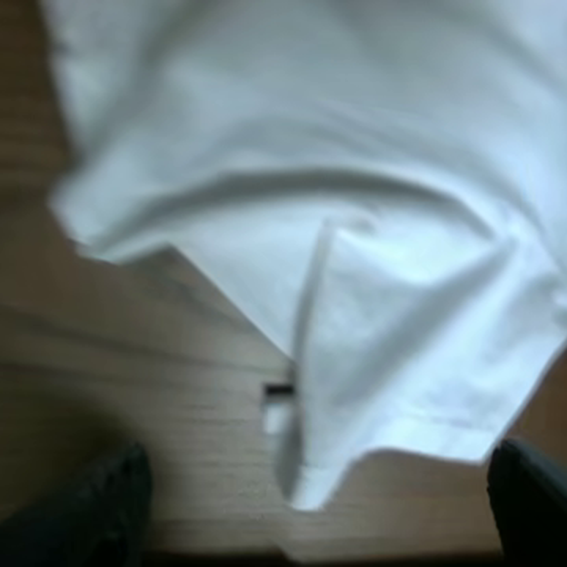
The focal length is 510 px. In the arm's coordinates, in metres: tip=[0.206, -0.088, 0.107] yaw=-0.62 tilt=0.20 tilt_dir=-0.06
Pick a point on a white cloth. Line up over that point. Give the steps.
White cloth: pixel (441, 174)
Spot straight below the gripper: (270, 266)
Offset right in the picture ≈ 0.069 m
Offset up in the picture ≈ 0.036 m
Picture right, in the arm's axes = (cos(yaw), sin(yaw)) = (cos(-0.62), sin(-0.62)) = (0.814, -0.581)
Picture up, in the arm's axes = (-sin(yaw), cos(yaw)) = (0.581, 0.814)
Move = offset right × picture right + offset up × picture up = 0.069 × (0.814, -0.581) + 0.036 × (0.581, 0.814) = (0.077, -0.011) m
Target = tip + move = (0.206, -0.088) + (0.077, -0.011) = (0.283, -0.099) m
Distance to move = √(0.077² + (-0.011)²) = 0.078 m
Lined up before the move (within 0.02 m)? 0.078 ≥ 0.02, so no
